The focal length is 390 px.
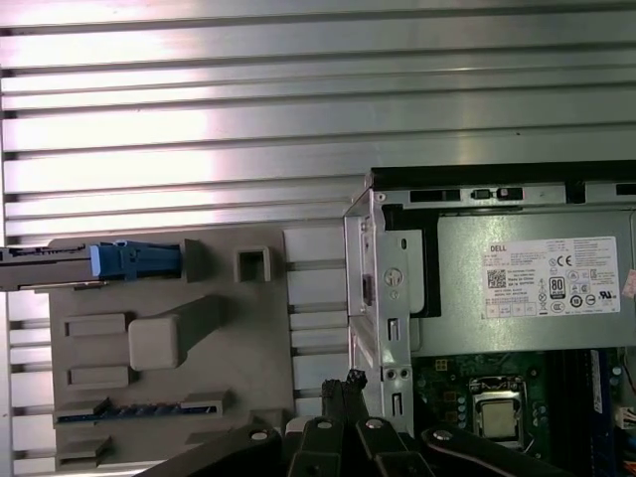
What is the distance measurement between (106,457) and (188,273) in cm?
18.6

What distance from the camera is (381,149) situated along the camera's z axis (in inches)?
14.70

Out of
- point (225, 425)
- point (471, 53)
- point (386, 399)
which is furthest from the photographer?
point (471, 53)

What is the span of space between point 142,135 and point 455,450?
368 millimetres

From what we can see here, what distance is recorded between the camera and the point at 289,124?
371 millimetres

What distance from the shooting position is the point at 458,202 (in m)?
0.206

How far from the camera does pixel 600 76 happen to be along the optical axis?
1.246 feet

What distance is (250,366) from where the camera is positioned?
1.178 ft

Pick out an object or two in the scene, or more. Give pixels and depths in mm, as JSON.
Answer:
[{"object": "disk", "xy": [59, 266], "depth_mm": 212}]

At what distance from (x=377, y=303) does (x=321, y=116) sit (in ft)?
0.756

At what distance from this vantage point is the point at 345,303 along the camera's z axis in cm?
36.8

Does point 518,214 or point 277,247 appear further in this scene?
point 277,247

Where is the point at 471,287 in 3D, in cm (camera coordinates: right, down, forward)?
(8.4, 2.4, 21.4)

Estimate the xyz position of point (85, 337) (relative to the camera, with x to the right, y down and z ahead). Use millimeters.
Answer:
(-210, 85, 352)

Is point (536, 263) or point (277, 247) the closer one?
point (536, 263)

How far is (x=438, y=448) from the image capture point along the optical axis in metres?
0.103

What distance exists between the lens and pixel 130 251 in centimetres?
23.7

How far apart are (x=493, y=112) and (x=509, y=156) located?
0.148 ft
